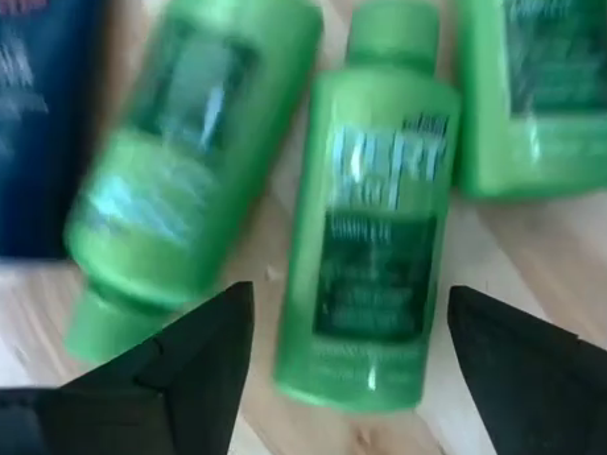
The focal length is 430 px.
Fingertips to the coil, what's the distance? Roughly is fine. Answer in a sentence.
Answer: I can't see the coil here.
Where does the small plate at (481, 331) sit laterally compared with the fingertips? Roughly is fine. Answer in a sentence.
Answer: There isn't a small plate in this view.
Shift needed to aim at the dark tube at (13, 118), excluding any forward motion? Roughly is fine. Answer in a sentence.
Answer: The offset is 8cm to the left and 5cm up.
